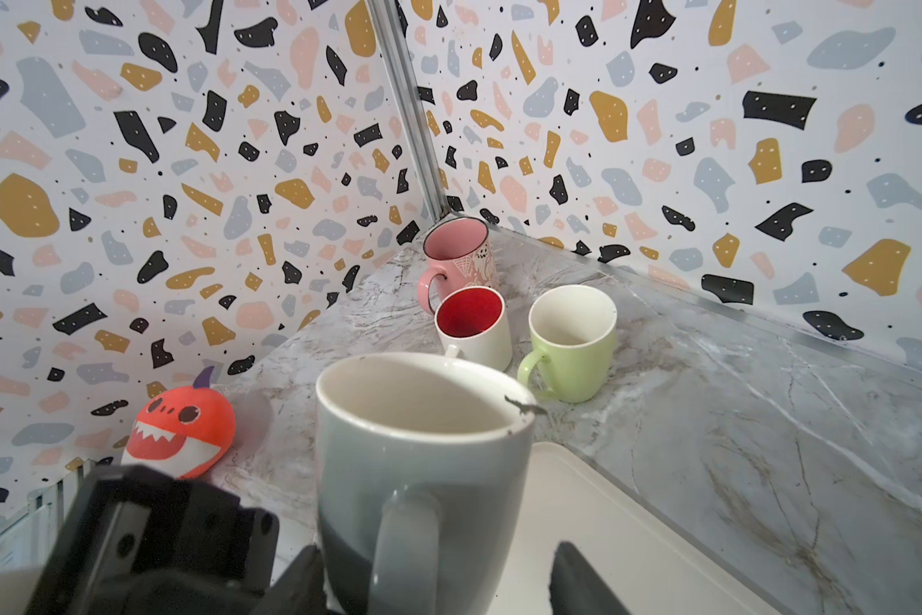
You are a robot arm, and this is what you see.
How big is the gap between the gripper tips and the green mug at (571, 318)?
A. 14.1 inches B. 7.4 inches

A

For alignment with the pink mug at (464, 265), would you move the gripper left or right?
A. right B. left

A

22 inches forward along the gripper axis — would that still leave it short of the pink mug at (464, 265)?
A. No B. Yes

A

